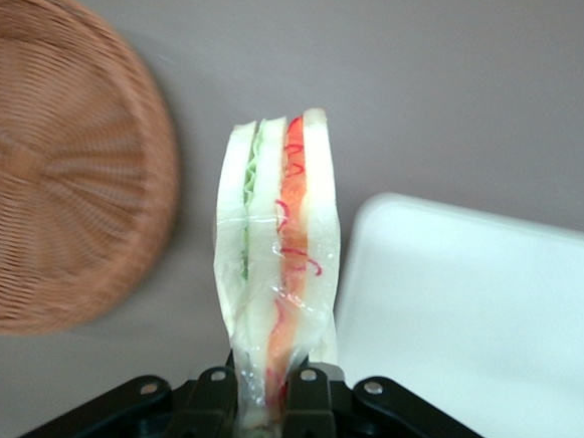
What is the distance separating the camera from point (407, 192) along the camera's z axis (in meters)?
0.376

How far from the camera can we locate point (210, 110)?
0.367 m

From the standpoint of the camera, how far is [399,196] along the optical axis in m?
0.377

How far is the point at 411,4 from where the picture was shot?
0.351 meters

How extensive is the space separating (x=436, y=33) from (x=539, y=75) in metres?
0.106

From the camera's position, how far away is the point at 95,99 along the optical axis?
0.352 metres

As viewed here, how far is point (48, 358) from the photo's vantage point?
40.5 cm

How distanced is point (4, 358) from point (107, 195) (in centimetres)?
21.0

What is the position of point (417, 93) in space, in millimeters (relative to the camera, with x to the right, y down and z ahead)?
(118, -118, 362)

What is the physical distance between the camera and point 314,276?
0.139 metres

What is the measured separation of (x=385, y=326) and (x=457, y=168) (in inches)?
6.84

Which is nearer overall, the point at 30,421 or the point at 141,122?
the point at 141,122

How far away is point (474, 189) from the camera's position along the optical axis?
374 millimetres

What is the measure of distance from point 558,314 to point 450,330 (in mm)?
112

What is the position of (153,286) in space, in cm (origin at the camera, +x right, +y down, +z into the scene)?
(-13.8, 6.8, 39.2)

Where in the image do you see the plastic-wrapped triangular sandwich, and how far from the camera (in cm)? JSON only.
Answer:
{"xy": [280, 274], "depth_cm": 13.9}

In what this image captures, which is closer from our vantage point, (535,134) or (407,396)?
(407,396)

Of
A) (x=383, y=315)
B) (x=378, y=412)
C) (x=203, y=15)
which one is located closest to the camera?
(x=378, y=412)
